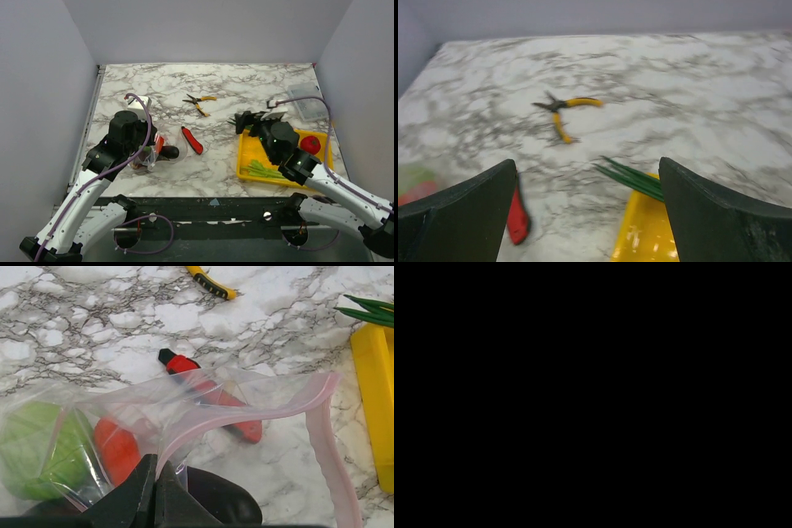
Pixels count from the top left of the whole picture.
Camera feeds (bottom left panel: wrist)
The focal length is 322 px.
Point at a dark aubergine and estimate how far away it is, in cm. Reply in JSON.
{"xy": [224, 493], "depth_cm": 23.3}
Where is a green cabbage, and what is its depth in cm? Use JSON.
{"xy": [40, 452], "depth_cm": 28.0}
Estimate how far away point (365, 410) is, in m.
0.428
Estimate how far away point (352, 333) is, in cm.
45.2
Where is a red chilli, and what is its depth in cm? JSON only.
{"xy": [118, 449], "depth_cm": 28.1}
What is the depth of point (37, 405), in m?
0.310
